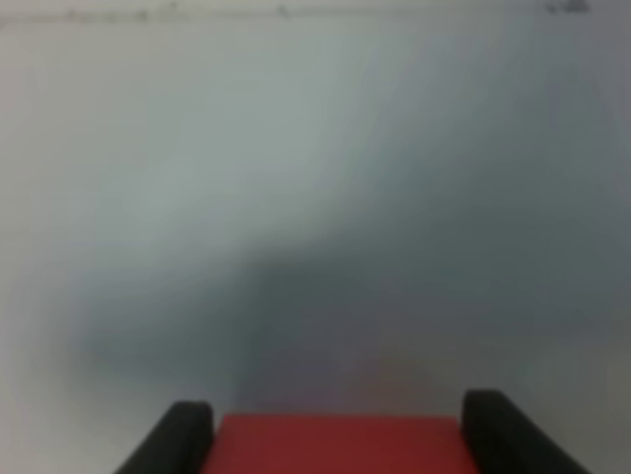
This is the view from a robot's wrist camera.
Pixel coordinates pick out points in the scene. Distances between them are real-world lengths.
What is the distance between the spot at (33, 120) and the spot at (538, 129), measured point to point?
10.3 centimeters

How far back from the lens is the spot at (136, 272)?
15.7 centimeters

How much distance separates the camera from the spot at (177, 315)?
15.8 centimeters

